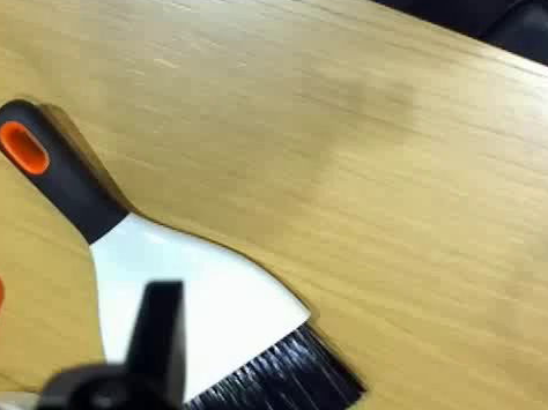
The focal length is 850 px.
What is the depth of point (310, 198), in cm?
53.7
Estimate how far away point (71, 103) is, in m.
0.554
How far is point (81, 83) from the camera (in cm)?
54.8
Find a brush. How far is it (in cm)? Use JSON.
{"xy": [269, 381], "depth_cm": 56.5}
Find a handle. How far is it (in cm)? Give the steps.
Pixel: (28, 136)
Edges: (1, 108), (109, 230)
Size in the image = sqrt((109 - 1)**2 + (230 - 108)**2) = 163 px
Actual size ~ 10.2 cm
Depth = focal length * actual size / size in the image = 850 * 10.2 / 163 = 53.2 cm
